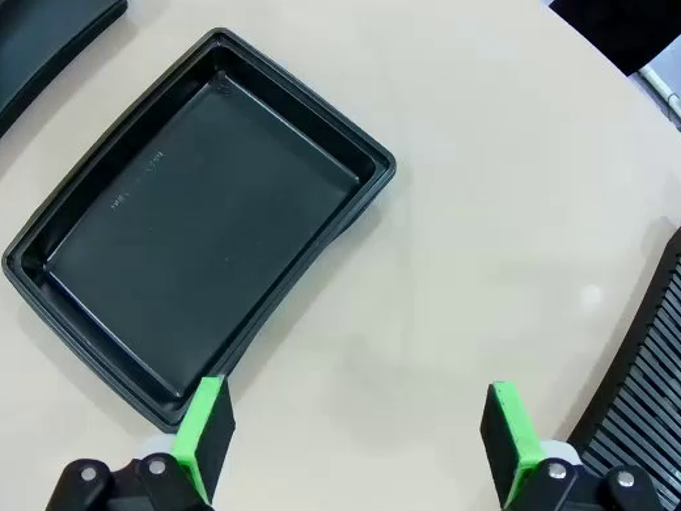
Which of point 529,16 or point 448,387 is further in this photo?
point 529,16

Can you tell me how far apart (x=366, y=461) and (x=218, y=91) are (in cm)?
24.0

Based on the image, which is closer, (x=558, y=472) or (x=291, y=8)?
(x=558, y=472)

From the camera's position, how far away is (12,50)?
0.261 m

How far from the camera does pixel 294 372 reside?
0.255 meters

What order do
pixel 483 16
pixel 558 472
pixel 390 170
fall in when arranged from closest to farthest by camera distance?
pixel 558 472 → pixel 390 170 → pixel 483 16

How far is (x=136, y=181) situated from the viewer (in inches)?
10.22

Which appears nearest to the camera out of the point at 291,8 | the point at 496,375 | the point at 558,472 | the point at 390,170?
the point at 558,472

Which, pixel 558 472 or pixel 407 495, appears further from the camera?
pixel 407 495

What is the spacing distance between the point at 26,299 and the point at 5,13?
0.241 meters

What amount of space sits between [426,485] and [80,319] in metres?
0.221

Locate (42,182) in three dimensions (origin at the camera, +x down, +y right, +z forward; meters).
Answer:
(-0.046, -0.188, 0.252)

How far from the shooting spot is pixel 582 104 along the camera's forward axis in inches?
12.28

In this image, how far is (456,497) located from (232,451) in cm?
13.7

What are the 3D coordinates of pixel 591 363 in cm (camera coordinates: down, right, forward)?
(7.3, 16.9, 27.9)

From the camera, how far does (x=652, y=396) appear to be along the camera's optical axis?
0.260 meters

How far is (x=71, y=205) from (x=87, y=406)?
11.6 centimetres

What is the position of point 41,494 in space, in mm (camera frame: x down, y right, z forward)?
(147, -186, 220)

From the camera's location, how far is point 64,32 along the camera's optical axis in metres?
0.268

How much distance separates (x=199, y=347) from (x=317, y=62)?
192 mm

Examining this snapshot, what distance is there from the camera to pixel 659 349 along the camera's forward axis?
265 mm

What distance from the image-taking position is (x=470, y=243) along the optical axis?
281 millimetres

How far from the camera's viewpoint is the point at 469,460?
25.9 centimetres
